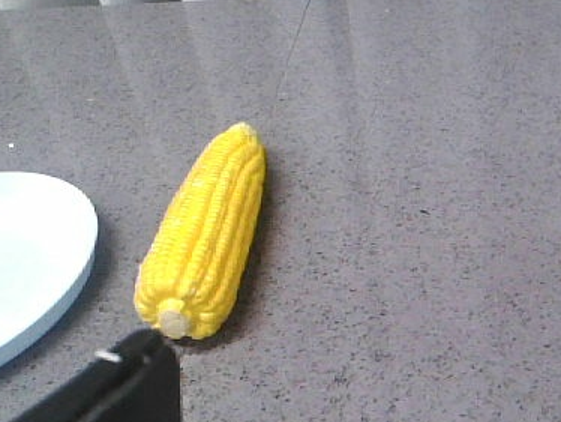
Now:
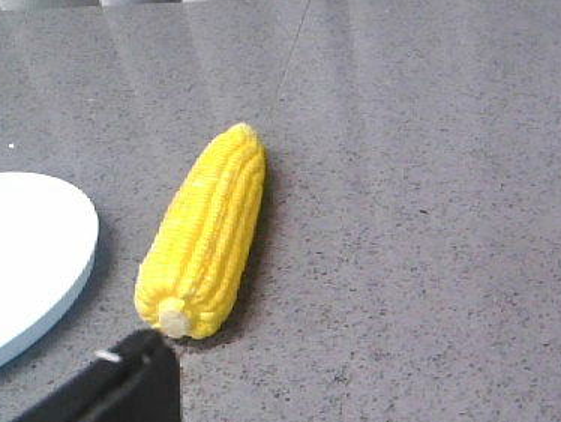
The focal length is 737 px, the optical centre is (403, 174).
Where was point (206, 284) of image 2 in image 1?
[206, 285]
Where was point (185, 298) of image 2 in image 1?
[185, 298]
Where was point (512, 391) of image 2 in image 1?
[512, 392]
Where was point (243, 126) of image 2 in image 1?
[243, 126]
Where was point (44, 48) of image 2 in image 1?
[43, 48]
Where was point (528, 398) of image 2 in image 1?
[529, 399]
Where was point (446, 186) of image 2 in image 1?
[446, 187]
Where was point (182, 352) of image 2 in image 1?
[181, 352]
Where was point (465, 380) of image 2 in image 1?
[466, 381]
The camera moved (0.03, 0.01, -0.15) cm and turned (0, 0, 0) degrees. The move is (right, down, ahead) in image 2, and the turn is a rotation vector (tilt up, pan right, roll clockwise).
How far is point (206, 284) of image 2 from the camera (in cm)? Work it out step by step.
In image 1: (206, 285)
Lens distortion: small
Corrected for the turn = (206, 285) rotated by (0, 0, 0) degrees = (206, 285)
Disparity in y = 285 - 284 = 1 px, too small to triangulate
Depth ≈ 37.1 cm
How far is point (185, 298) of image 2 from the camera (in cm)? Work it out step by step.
In image 1: (185, 298)
Lens distortion: small
Corrected for the turn = (185, 298) rotated by (0, 0, 0) degrees = (185, 298)
Disparity in x = 185 - 185 = 0 px, too small to triangulate
Depth ≈ 36.3 cm
